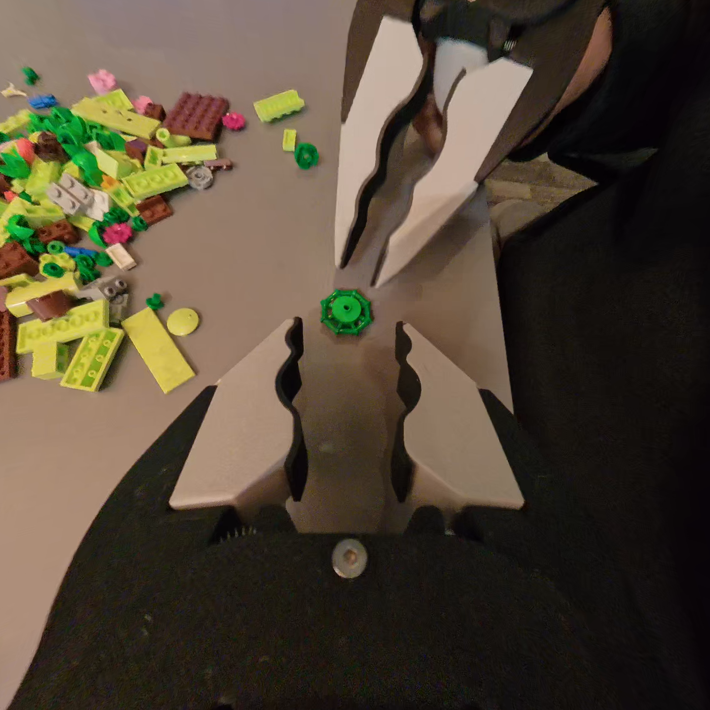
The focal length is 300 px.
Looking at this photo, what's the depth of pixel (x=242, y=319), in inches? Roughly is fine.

7

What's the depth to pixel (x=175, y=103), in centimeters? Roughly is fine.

21

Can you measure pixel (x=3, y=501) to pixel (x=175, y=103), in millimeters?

261

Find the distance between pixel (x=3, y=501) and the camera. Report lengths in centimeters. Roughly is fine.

13

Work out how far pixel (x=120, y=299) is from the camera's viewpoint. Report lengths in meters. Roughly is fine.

0.16

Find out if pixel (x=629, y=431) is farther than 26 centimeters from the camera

no

